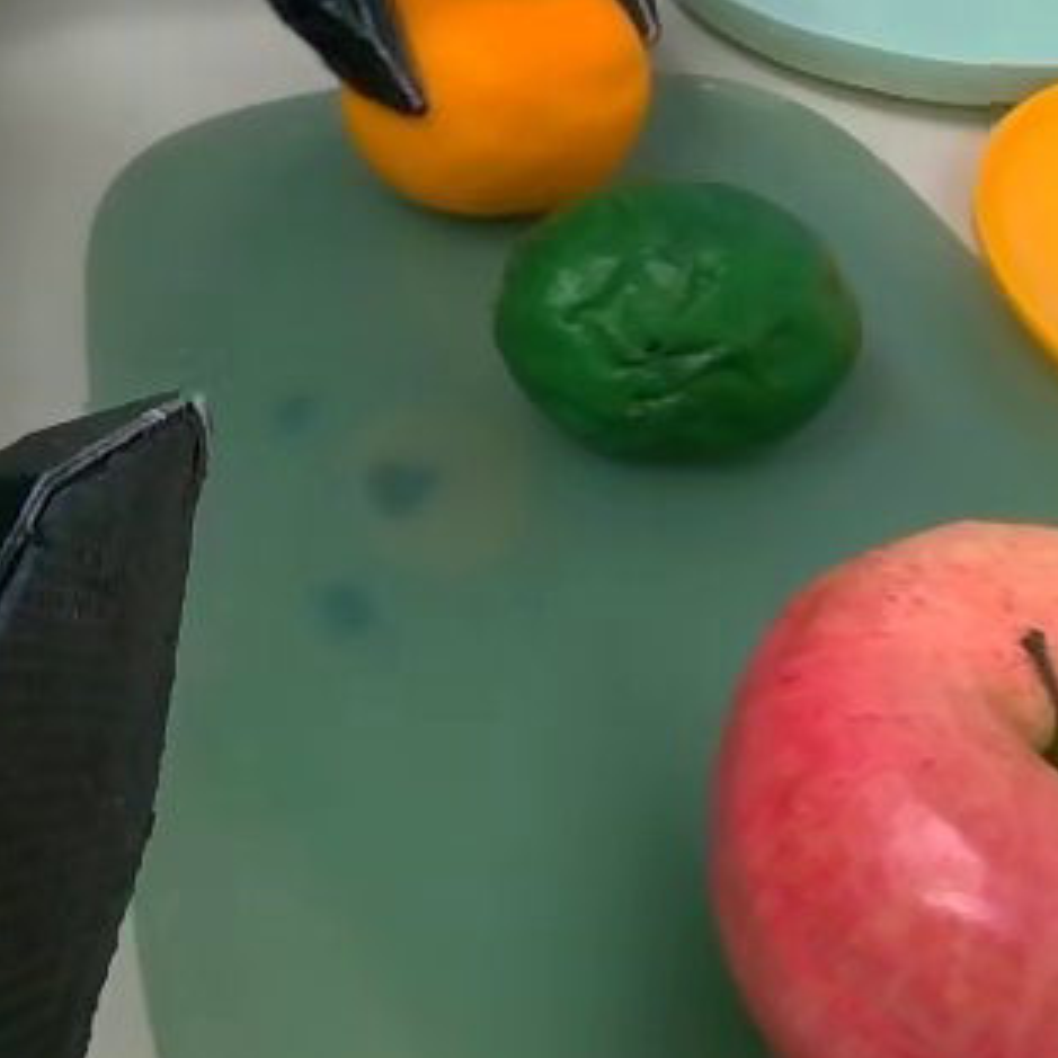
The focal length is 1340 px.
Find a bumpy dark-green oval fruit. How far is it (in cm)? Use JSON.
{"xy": [674, 316], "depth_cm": 25.6}
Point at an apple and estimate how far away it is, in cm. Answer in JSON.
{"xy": [1019, 924], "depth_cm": 12.9}
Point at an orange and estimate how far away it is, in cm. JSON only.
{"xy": [532, 59], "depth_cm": 30.6}
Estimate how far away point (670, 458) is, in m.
0.266
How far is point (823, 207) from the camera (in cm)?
35.0
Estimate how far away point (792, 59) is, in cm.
41.2
